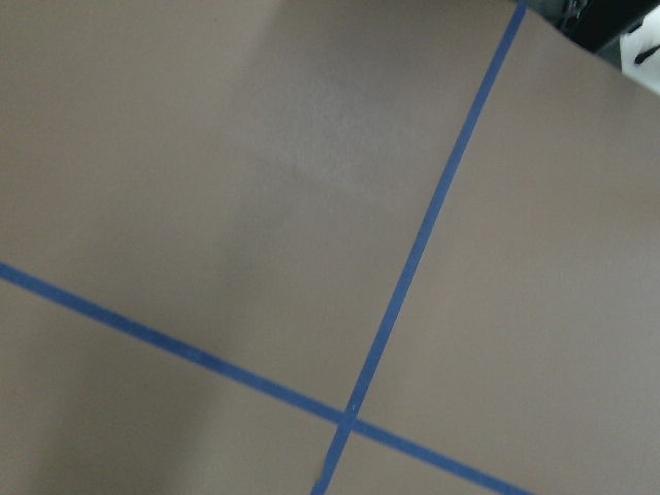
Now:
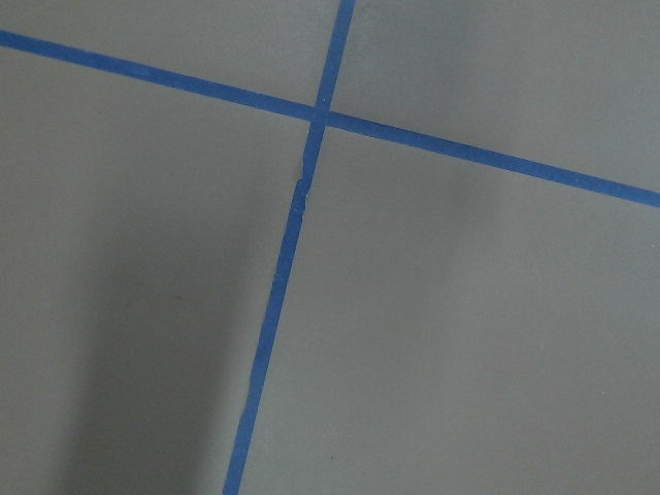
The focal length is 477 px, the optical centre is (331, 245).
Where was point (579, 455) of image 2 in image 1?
out of view
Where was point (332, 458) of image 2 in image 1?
out of view
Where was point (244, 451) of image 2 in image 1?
out of view
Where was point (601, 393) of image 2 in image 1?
out of view
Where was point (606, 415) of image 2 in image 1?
out of view
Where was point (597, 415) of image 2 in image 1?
out of view
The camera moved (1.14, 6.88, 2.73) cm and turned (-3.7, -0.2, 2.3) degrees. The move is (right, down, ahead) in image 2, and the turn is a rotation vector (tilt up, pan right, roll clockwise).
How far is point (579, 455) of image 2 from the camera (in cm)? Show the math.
Match in image 1: out of view, so can't triangulate
Depth ≈ 32.7 cm
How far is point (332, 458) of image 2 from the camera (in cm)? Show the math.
Match in image 1: out of view, so can't triangulate
Depth ≈ 31.7 cm
